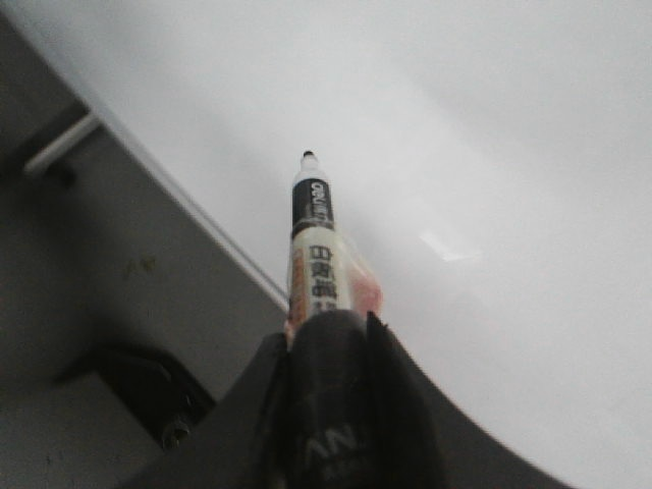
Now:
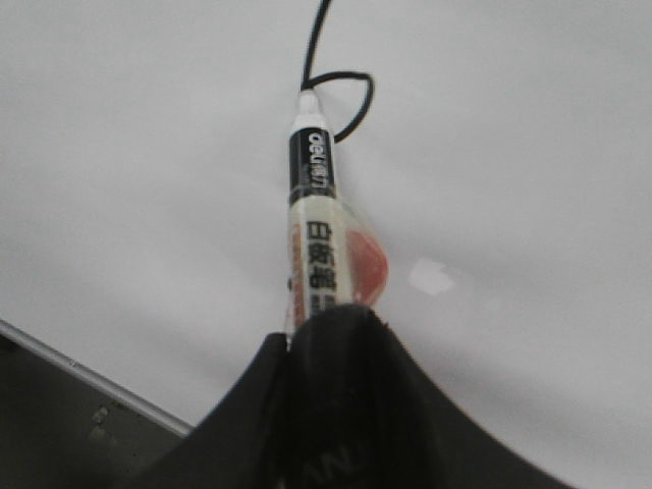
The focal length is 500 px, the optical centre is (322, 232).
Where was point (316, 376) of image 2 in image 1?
on the gripper
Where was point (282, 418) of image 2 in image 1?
on the gripper
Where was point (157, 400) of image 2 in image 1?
[250, 251]
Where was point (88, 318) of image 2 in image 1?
[225, 175]
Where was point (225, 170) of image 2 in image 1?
[391, 106]
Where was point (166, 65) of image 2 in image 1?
[384, 25]
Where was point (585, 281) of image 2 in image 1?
[598, 246]
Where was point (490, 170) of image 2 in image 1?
[570, 162]
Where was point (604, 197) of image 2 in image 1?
[630, 199]
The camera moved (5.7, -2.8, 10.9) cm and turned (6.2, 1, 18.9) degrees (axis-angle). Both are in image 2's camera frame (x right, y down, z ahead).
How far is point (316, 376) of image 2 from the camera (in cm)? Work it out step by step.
In image 1: it moves with the camera, so can't triangulate
Depth ≈ 9.1 cm
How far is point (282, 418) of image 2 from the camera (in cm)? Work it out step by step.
In image 1: it moves with the camera, so can't triangulate
Depth ≈ 8.1 cm
